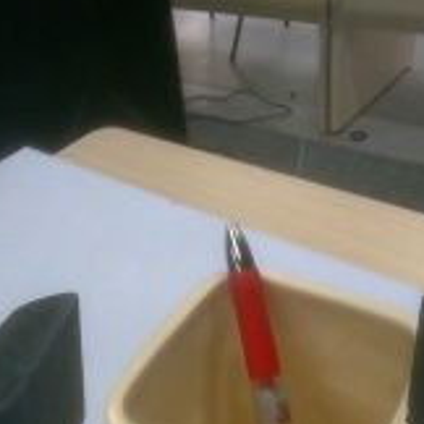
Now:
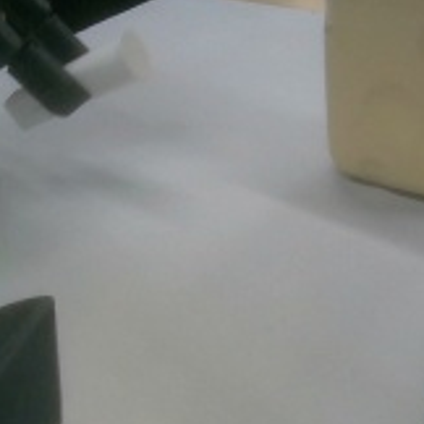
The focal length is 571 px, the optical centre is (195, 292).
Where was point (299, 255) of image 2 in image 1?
out of view
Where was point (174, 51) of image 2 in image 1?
[9, 270]
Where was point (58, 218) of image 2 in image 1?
out of view
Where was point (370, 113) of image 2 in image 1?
out of view
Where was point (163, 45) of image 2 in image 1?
out of view
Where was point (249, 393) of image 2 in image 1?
out of view
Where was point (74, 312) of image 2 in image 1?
out of view
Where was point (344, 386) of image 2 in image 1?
out of view
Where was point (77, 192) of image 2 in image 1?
out of view
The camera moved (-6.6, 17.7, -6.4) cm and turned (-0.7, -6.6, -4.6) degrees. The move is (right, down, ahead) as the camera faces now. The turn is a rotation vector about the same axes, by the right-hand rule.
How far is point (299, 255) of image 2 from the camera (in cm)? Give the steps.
Match in image 1: out of view, so can't triangulate
Depth by eye ≈ 26.5 cm
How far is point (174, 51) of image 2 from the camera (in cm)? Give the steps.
Match in image 1: (9, 270)
Lens distortion: small
With the camera's turn undone = (9, 270) rotated by (0.7, 6.6, 4.6) degrees = (82, 252)
Shift in y = 252 - 51 = 201 px
Pixels from centre = 252 - 292 = -40 px
Depth = (focal length * move down - pixels from centre * move ahead) / shift = (571 * 17.7 - (-40) * (-6.4)) / 201 = (10106.7 - 256) / 201 = 9850.7 / 201 = 49.0 cm
